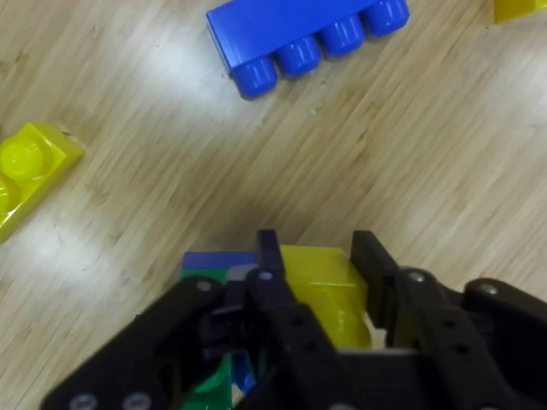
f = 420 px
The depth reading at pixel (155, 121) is 0.292 meters.
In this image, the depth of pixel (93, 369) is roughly 0.084 meters.
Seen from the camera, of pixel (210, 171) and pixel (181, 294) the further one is pixel (210, 171).
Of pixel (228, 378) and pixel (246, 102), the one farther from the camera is pixel (246, 102).
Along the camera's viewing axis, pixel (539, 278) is 0.356 meters out.
